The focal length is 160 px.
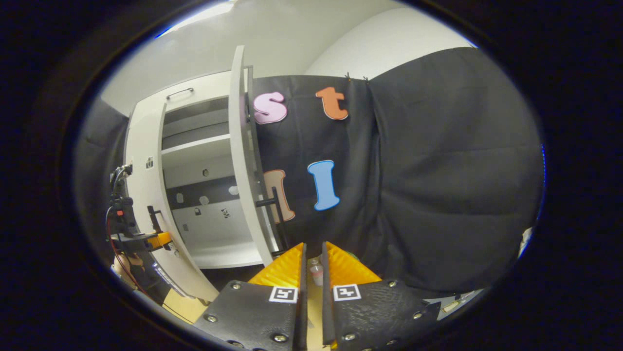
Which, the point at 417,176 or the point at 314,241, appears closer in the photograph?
the point at 417,176

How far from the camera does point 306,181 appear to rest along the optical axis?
824mm

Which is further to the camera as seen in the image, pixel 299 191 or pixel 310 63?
pixel 310 63

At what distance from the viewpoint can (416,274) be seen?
2.229 feet

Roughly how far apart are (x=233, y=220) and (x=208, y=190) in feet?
0.658

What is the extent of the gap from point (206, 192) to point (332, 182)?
0.668 meters

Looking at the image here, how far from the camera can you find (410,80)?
0.567 m

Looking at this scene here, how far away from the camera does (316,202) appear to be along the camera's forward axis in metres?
0.842

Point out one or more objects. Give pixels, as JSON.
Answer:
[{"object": "small bottle", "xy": [316, 274]}]

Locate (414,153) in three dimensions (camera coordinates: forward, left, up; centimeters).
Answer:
(65.7, -51.6, 14.9)

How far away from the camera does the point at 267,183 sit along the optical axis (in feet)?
2.519

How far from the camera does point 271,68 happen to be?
1.817 metres

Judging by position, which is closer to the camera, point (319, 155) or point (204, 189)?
point (204, 189)

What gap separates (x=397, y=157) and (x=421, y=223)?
43.4 cm

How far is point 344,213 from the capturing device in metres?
0.875

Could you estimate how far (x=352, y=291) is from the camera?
6.0 centimetres

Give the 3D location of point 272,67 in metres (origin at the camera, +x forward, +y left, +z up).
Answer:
(1.801, 0.637, 2.019)

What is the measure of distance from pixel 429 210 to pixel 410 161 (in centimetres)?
30.5
